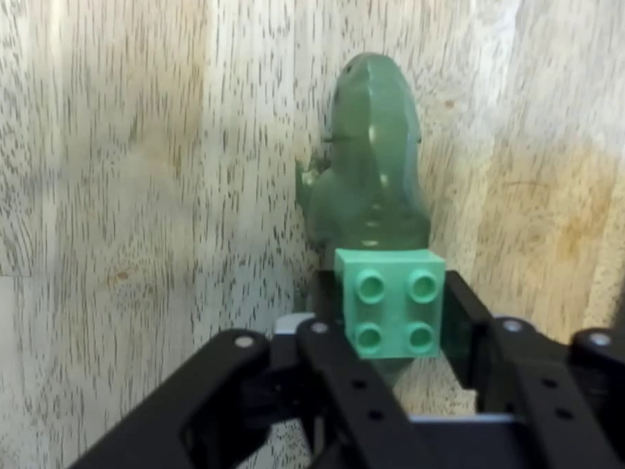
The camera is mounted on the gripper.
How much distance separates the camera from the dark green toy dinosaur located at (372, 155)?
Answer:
16.7 centimeters
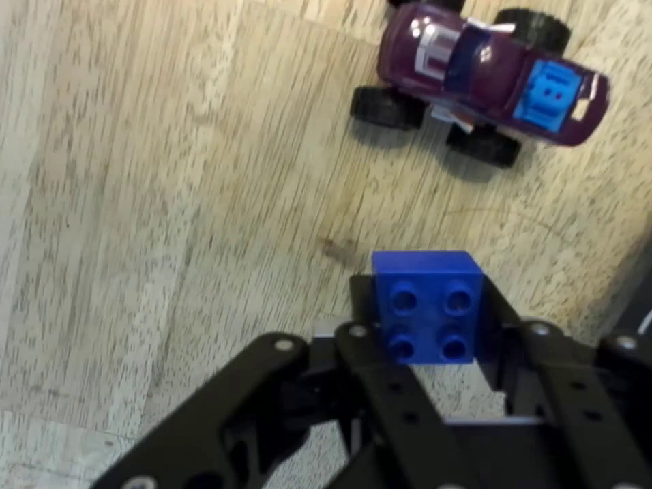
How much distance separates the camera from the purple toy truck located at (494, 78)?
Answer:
15.5 centimeters
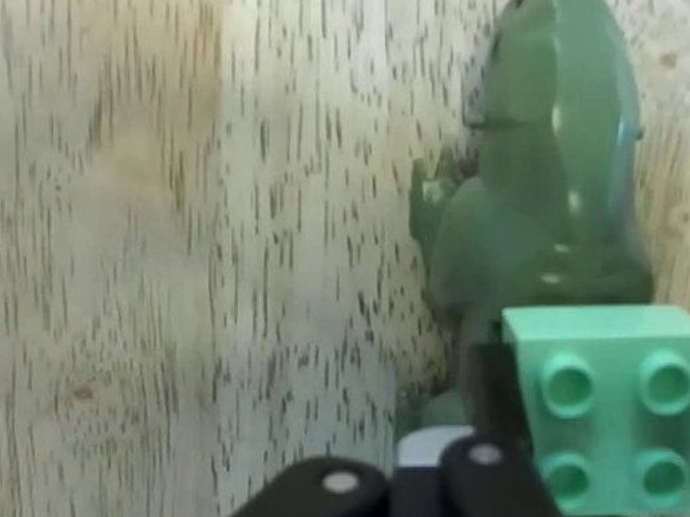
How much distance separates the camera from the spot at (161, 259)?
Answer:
22.4 centimeters
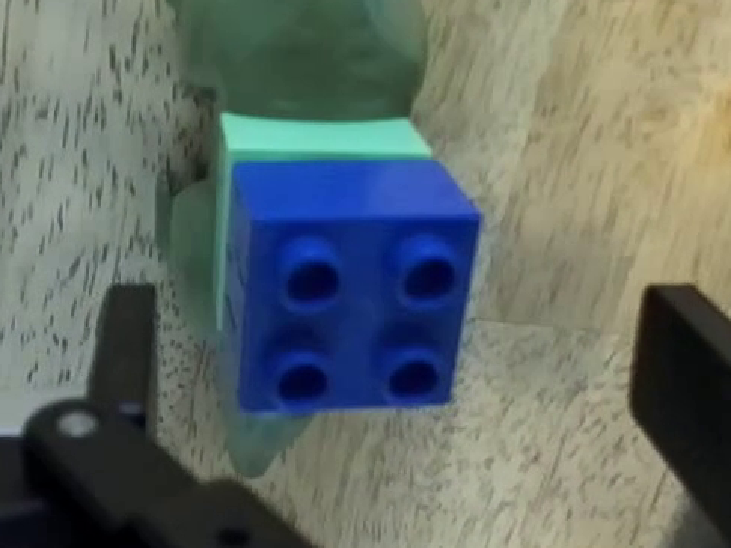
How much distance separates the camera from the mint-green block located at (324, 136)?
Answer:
17.6 centimeters
